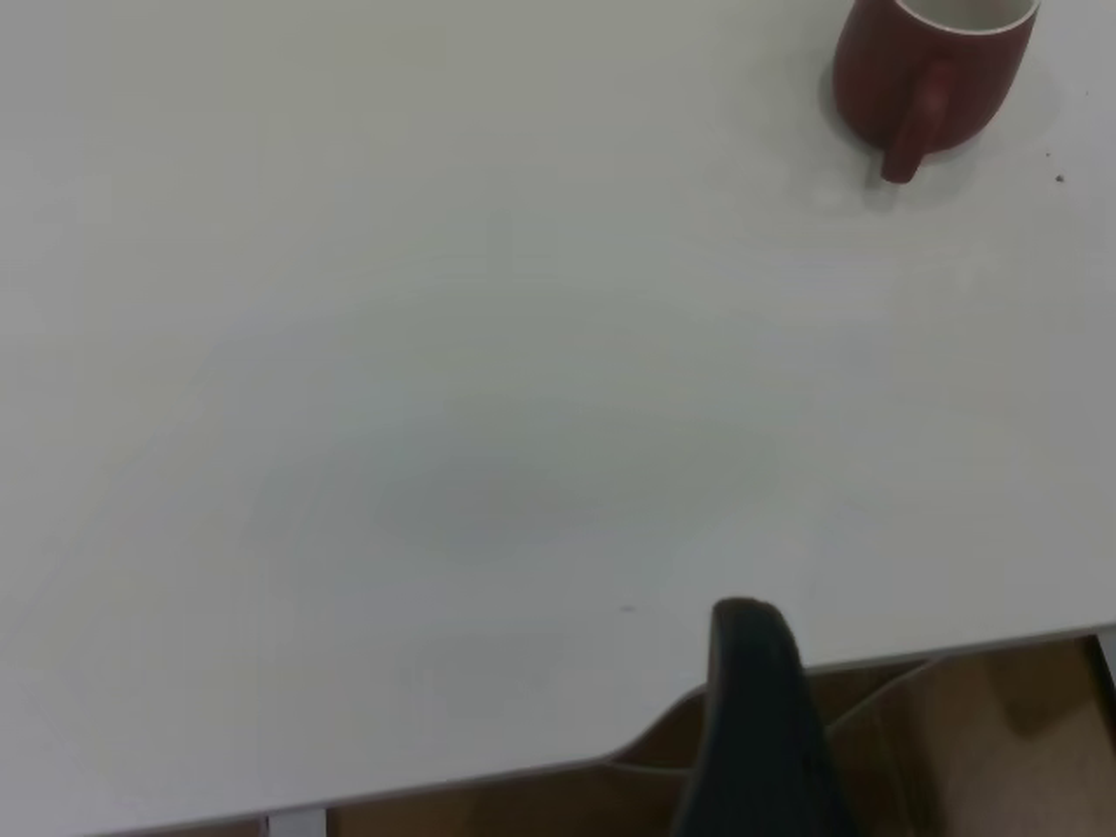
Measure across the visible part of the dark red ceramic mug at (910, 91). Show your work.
Actual size: about 8.7 cm
Endpoints: (834, 91), (1007, 91)
Apparent size = 1007 - 834 = 173 px
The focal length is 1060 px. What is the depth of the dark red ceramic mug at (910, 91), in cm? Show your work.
Distance = focal length * actual size / apparent size = 1060 * 8.7 / 173 = 53.3 cm
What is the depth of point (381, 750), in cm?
44.0
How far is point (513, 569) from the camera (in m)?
0.47
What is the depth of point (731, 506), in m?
0.49
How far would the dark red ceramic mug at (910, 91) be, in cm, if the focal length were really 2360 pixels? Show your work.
Distance = focal length * actual size / apparent size = 2360 * 8.7 / 173 = 118.7 cm
